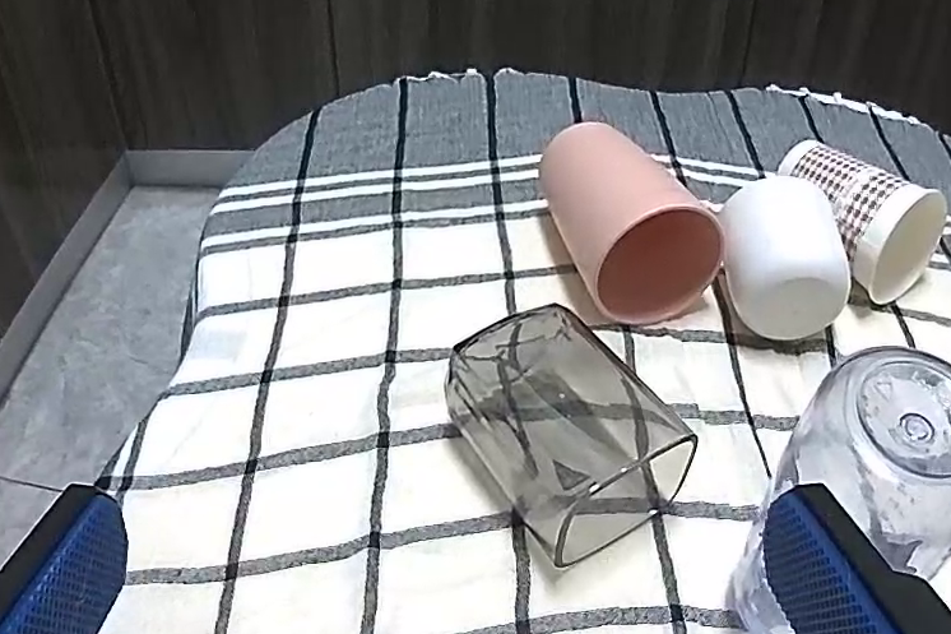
deeper of the pink cup at pixel x=620, y=184 and the grey square cup at pixel x=584, y=454 ... pink cup
the pink cup at pixel x=620, y=184 longest visible dimension (centimetres) ... 11.6
the grey square cup at pixel x=584, y=454 width (real) (centimetres) ... 7.2
